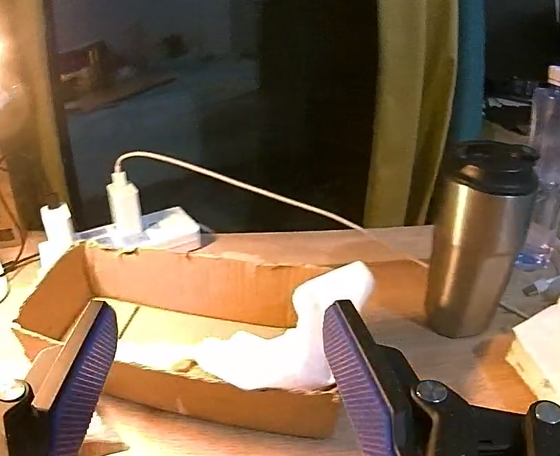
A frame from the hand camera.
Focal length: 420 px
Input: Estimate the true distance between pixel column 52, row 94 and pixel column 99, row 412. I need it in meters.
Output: 0.426
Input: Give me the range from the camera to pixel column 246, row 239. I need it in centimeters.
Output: 52.7
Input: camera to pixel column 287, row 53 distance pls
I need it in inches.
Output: 34.5
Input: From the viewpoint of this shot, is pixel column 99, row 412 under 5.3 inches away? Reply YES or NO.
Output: NO
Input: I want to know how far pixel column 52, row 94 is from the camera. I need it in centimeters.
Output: 49.9
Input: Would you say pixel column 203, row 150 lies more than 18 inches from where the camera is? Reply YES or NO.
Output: YES
